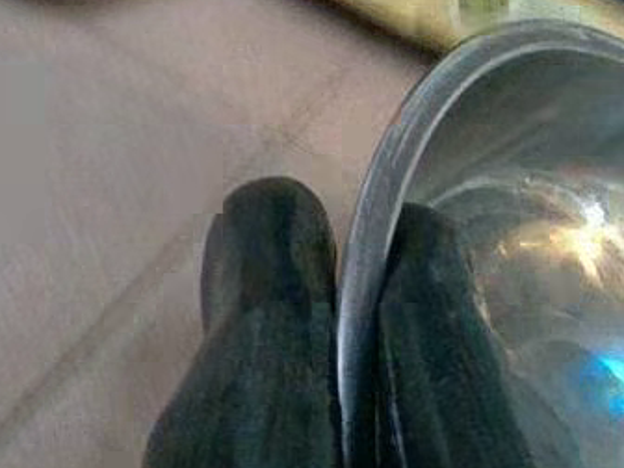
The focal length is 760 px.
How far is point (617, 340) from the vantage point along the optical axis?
17.6 cm

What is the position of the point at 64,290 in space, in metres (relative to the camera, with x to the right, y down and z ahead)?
(-0.053, 0.012, 0.156)

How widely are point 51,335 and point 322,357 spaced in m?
0.095

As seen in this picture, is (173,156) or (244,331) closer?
(244,331)

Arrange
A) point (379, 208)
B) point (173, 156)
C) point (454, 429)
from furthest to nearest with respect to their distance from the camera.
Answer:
point (173, 156) > point (379, 208) > point (454, 429)

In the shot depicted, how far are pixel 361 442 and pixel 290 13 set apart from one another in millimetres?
265

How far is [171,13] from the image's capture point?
26.8cm

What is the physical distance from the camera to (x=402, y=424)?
63 mm

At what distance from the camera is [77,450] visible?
0.132 metres

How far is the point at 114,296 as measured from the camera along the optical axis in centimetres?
16.0

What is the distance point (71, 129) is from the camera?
197 mm

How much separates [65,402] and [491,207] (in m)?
0.094

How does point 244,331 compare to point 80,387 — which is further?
point 80,387

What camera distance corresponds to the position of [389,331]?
0.236ft

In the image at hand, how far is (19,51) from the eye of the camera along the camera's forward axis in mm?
213

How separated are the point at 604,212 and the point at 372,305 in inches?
4.66

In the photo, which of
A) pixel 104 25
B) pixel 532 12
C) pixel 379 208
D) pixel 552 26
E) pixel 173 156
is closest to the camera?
pixel 379 208

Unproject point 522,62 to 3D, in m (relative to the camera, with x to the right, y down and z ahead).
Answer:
(0.036, -0.029, 0.127)

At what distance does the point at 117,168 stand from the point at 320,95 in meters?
0.100

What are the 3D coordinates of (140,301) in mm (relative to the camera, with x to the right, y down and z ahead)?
(-38, 15, 161)

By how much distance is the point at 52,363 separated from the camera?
14.2 cm
